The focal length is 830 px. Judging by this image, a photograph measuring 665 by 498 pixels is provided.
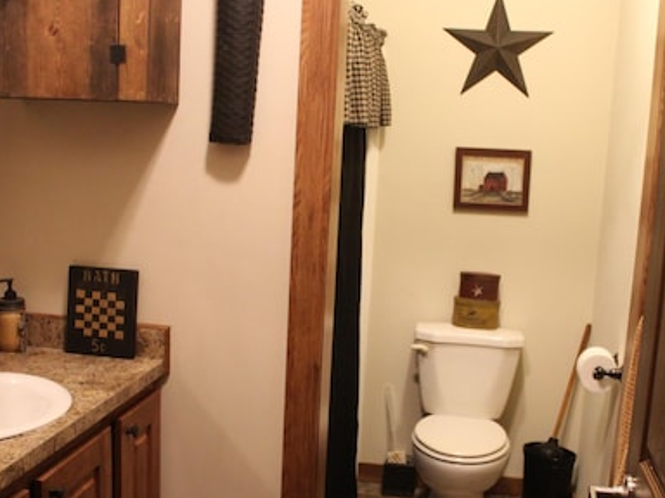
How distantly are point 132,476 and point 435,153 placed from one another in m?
2.01

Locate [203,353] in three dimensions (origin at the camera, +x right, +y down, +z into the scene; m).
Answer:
(-0.35, 0.28, 2.20)

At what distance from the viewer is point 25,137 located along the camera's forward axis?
2.20 meters

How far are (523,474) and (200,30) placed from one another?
2482 mm

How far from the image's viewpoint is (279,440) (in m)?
2.19

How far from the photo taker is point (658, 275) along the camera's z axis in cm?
130

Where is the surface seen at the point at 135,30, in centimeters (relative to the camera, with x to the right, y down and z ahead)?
(-45, -50, 190)

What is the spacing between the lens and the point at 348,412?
3.31m

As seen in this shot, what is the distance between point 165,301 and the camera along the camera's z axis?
220 cm

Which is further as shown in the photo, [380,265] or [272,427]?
[380,265]

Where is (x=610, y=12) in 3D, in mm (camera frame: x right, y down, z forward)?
(1107, -939, 3374)

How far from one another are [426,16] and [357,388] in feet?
5.12

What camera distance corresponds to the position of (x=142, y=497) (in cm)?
213

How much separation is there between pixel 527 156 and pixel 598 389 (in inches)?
55.9

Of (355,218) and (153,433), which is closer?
(153,433)

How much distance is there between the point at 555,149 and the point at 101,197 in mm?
2009

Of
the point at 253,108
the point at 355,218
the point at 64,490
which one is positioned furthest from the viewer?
the point at 355,218

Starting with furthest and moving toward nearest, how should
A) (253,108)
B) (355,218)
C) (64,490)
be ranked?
(355,218) → (253,108) → (64,490)

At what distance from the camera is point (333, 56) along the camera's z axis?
2047 mm

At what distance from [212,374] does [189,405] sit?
0.11 metres

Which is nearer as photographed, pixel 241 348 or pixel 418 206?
pixel 241 348

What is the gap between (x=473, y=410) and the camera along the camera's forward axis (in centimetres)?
344

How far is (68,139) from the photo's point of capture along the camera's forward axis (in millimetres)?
2188
